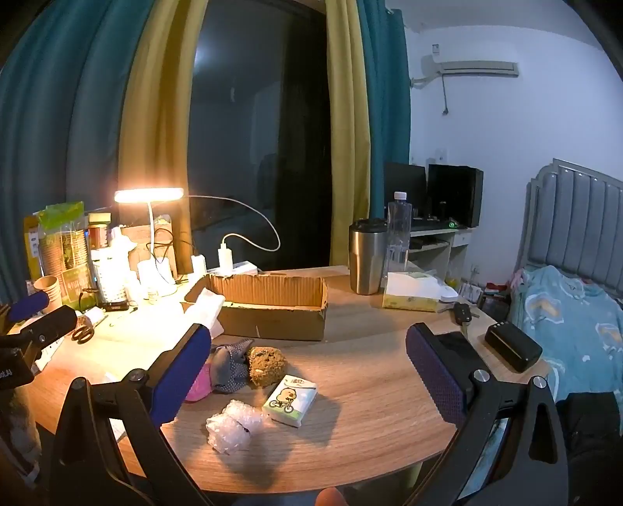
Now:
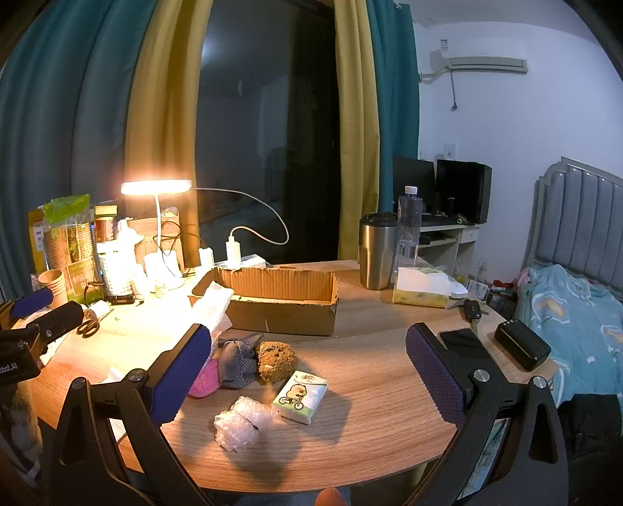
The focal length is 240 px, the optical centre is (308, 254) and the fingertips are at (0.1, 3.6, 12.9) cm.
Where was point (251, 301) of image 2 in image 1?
[242, 308]
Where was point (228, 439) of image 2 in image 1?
[220, 442]
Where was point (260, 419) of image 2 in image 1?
[250, 422]
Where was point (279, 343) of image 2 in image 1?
[269, 348]
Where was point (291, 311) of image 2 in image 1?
[281, 316]
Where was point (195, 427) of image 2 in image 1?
[188, 431]
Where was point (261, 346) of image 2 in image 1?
[251, 352]
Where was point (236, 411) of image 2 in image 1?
[227, 415]
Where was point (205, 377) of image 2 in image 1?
[197, 382]
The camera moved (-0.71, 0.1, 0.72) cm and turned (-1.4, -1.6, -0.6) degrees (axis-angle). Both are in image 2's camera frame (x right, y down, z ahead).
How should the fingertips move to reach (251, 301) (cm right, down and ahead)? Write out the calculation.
Match in image 1: (242, 308)
Lens distortion: small
Without the rotation = (242, 308) rotated by (1.4, 1.6, 0.6) degrees = (249, 301)
Shift in x = 249 - 251 = -2 px, too small to triangulate
Depth ≈ 36.1 cm
Right of the camera ≈ -8.8 cm
Down from the camera ≈ 7.3 cm
From the fingertips = (right, down, depth) - fingertips = (-8.8, 7.3, 36.1) - (0.1, 3.6, 12.9) = (-8.9, 3.7, 23.2) cm
Is that point where the fingertips would close? no
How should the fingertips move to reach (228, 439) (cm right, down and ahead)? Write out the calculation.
Match in image 1: (220, 442)
Lens distortion: too large to triangulate
Depth ≈ 17.6 cm
Right of the camera ≈ -7.9 cm
Down from the camera ≈ 18.4 cm
From the fingertips = (right, down, depth) - fingertips = (-7.9, 18.4, 17.6) - (0.1, 3.6, 12.9) = (-8.0, 14.8, 4.7) cm
Is that point where the fingertips would close? no
